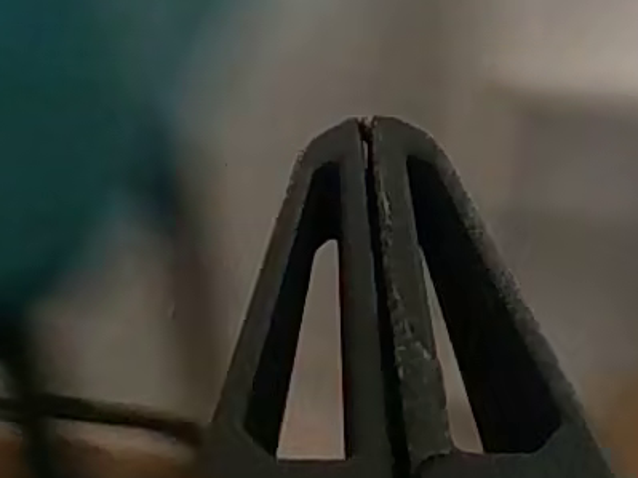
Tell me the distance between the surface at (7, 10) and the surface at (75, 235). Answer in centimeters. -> Just about 11.3 centimeters.
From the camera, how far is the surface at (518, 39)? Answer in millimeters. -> The surface at (518, 39) sits about 777 millimeters away.
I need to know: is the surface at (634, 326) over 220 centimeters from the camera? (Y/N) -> N
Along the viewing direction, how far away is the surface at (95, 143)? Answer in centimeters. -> Roughly 37.4 centimeters from the viewpoint.
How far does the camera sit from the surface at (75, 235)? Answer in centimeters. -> The camera is 39.9 centimeters from the surface at (75, 235).
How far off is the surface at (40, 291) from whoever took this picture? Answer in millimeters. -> Roughly 409 millimeters from the viewpoint.
